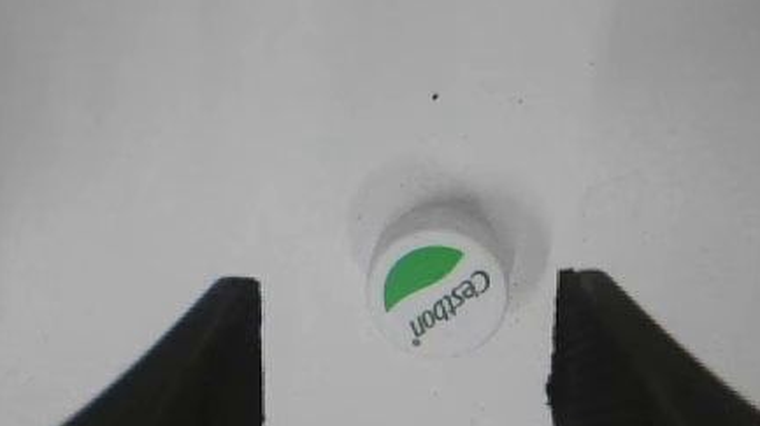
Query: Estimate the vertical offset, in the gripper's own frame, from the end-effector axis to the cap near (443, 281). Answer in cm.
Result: down by 2.5 cm
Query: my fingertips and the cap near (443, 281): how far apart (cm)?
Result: ~6.0 cm
